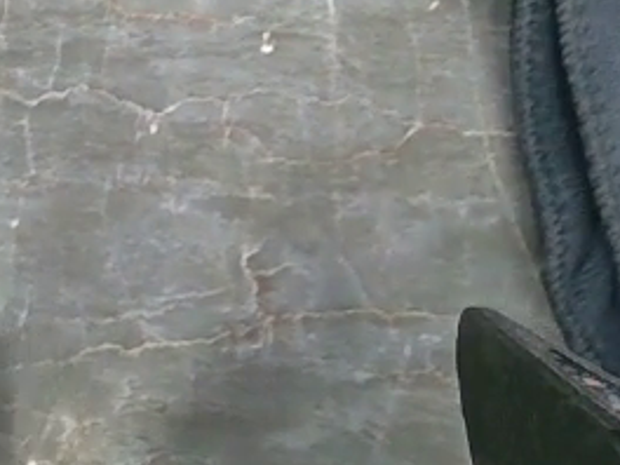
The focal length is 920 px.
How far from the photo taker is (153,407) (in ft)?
0.608

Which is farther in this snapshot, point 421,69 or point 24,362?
point 421,69

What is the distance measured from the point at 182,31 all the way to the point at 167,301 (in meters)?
0.062

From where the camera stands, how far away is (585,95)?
19.7 cm

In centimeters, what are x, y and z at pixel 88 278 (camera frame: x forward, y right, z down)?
(18.9, -4.7, 1.0)

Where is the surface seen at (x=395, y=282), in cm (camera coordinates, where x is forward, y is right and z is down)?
(20.0, 1.8, 1.1)

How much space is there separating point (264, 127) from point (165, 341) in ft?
0.170

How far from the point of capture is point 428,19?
21.6 centimetres

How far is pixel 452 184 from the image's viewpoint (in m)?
0.207

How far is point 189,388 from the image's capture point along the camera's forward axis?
188 millimetres

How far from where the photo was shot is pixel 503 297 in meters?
0.203

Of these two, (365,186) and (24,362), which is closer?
(24,362)

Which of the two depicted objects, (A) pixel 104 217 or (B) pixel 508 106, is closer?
(A) pixel 104 217

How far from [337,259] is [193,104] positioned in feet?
0.153

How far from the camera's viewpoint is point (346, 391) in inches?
7.58

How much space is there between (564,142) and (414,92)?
34 millimetres

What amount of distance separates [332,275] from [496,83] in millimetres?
60

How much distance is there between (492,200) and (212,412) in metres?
0.077

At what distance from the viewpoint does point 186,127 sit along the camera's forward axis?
20.1cm

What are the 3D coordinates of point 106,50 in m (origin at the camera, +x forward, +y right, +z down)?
(0.202, -0.046, -0.041)

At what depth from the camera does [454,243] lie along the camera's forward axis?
0.204 meters
